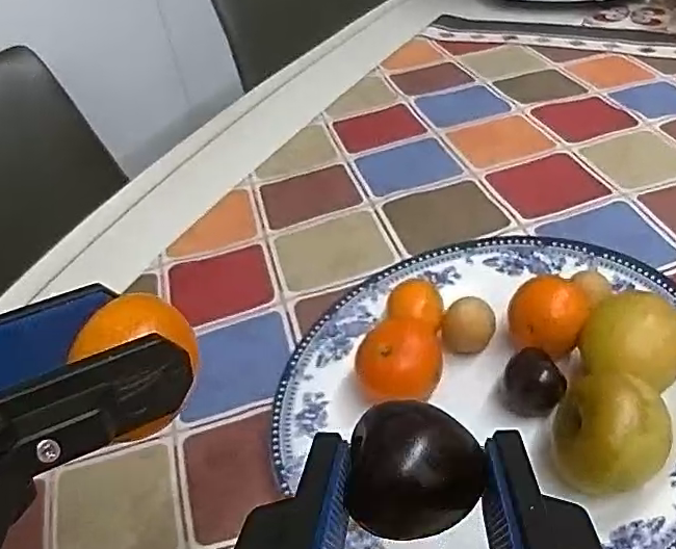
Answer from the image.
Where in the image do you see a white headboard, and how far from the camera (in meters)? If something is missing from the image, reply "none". none
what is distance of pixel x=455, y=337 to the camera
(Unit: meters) 0.305 m
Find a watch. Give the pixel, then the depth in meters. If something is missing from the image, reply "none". none
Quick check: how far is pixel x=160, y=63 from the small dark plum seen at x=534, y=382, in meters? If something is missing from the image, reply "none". 1.058 m
